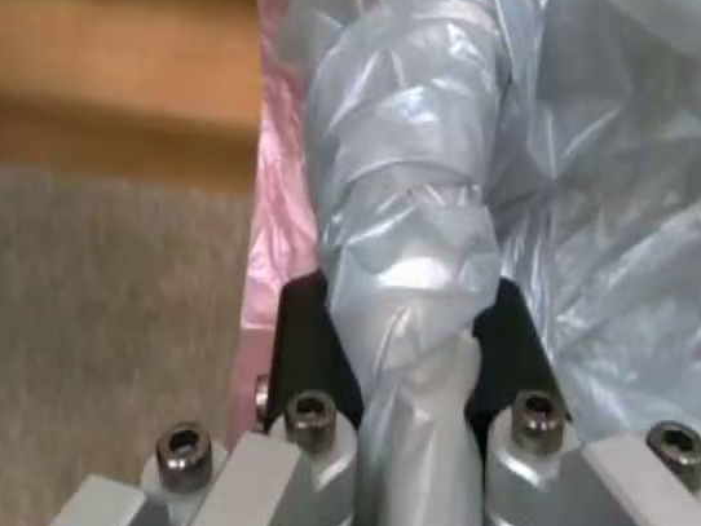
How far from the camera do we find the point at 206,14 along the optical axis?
434 millimetres

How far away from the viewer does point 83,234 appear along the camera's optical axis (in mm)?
416

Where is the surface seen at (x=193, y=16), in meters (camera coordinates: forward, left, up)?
(0.431, 0.109, 0.127)

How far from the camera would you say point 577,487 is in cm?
8.5

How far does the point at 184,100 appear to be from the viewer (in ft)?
1.311

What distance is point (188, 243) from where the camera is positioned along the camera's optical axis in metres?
0.426

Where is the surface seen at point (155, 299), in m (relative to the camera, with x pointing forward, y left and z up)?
(0.405, 0.126, -0.018)

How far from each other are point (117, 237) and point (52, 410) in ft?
0.317

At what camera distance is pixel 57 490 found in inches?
13.63

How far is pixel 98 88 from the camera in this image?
0.391 metres

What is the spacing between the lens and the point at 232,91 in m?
0.410

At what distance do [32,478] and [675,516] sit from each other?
13.92 inches

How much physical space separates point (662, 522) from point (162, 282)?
37.4cm

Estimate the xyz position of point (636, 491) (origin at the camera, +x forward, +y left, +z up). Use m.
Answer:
(0.078, -0.034, -0.021)

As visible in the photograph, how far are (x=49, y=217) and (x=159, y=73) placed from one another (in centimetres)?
10.5

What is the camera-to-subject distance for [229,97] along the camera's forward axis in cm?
40.7
